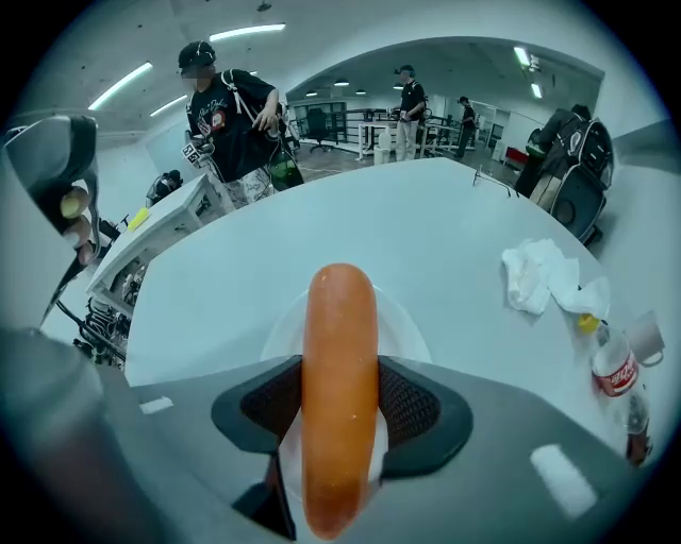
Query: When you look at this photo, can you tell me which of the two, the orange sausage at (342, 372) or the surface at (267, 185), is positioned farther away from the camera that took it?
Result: the surface at (267, 185)
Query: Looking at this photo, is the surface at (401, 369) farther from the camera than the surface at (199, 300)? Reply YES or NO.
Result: NO
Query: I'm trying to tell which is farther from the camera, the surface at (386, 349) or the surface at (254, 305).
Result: the surface at (254, 305)
